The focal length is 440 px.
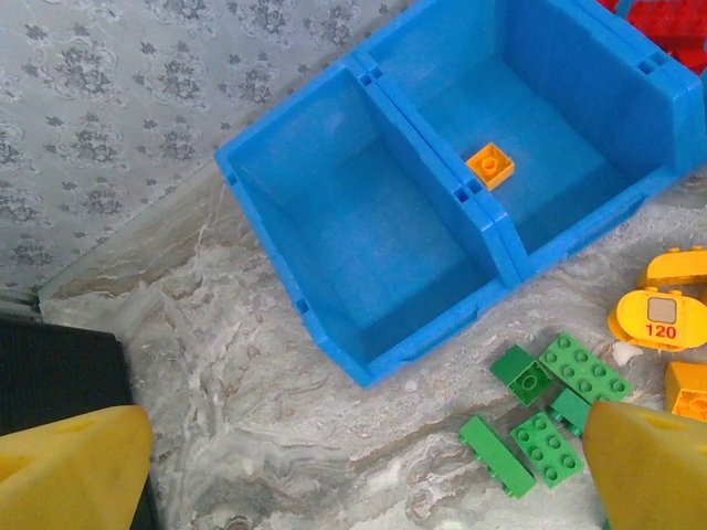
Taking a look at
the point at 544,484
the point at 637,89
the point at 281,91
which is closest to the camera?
the point at 637,89

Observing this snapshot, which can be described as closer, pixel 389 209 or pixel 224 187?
pixel 389 209

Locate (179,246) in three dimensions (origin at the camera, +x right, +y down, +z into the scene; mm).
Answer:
(-213, -22, 513)

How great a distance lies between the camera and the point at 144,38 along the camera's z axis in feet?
1.309

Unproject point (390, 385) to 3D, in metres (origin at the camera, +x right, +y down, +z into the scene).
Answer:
(0.029, 0.111, 0.399)

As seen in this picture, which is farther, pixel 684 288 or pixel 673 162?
pixel 684 288

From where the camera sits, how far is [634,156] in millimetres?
355

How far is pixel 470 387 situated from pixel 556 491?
10.2 centimetres

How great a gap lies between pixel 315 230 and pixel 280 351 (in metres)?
0.131

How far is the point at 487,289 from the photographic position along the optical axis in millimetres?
342

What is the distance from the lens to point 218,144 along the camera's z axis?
0.541 metres

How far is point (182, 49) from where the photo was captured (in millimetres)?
424

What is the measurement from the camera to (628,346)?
0.353m

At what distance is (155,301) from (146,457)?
449 mm

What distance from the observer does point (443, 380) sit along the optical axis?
387 mm

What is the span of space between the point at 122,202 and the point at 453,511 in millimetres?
502

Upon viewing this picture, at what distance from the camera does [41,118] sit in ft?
1.347

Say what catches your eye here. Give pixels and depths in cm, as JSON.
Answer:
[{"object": "green legos", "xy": [547, 451], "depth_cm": 33.2}]
